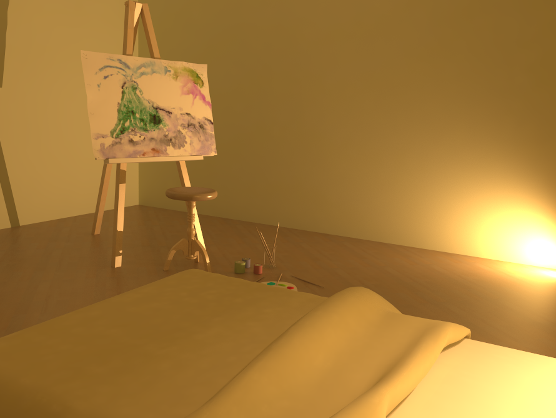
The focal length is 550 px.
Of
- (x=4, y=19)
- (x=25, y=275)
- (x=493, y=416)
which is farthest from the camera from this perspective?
(x=4, y=19)

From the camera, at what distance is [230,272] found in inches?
150

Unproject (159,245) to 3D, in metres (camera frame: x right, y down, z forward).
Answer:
(-0.95, 0.29, 4.46)

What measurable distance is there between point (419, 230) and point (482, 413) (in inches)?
136

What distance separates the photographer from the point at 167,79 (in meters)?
4.12

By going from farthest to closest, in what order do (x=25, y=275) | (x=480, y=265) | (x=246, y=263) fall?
(x=480, y=265)
(x=246, y=263)
(x=25, y=275)

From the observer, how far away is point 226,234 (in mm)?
4938

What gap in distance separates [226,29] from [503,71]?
2.60m

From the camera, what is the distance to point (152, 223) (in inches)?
209

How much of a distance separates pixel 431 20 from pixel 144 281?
302 cm

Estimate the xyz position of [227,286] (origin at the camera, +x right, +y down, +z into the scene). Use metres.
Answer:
(-0.20, 0.30, 2.15)

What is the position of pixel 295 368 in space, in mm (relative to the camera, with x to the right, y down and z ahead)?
(46, 409, 1422)

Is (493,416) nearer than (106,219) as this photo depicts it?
Yes

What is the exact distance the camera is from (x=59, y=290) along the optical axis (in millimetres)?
3303

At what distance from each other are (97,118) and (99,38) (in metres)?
2.16

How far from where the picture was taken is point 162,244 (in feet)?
14.7

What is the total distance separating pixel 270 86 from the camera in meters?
5.25

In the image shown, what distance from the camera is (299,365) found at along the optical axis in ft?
4.72

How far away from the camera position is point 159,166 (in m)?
6.03

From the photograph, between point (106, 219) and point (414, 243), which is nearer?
point (414, 243)

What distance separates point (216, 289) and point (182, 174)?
2.25 meters

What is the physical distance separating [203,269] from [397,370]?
2605 mm

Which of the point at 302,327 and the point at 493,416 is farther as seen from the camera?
the point at 302,327
